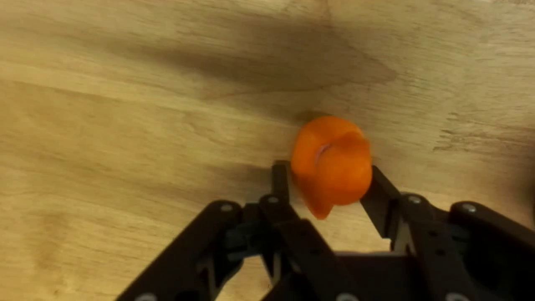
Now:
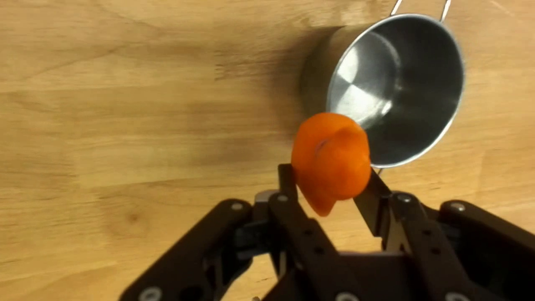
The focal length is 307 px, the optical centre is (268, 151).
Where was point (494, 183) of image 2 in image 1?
out of view
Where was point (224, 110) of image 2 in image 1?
[428, 188]
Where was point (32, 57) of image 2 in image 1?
[226, 75]
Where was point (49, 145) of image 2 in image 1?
[205, 181]
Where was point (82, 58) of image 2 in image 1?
[282, 88]
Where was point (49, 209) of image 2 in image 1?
hidden
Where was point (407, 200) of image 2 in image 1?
on the gripper
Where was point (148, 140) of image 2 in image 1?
hidden
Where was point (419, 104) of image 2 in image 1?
out of view
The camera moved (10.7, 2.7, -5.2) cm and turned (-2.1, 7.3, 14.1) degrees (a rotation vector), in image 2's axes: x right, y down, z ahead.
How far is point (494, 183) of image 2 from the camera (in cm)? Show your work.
Same point in image 1: out of view, so can't triangulate
Estimated depth: about 32.2 cm
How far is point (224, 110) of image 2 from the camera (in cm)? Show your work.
Same point in image 1: (428, 188)
Lens distortion: small
Corrected for the turn = (428, 188) rotated by (2.1, -7.3, -14.1) degrees = (384, 142)
Shift in x = 384 - 224 = 160 px
Pixels from centre = 384 - 268 = 116 px
Depth = (focal length * move right - pixels from centre * move ahead) / shift = (307 * 10.7 - 116 * (-5.2)) / 160 = (3284.9 - (-603.2)) / 160 = 3888.1 / 160 = 24.3 cm
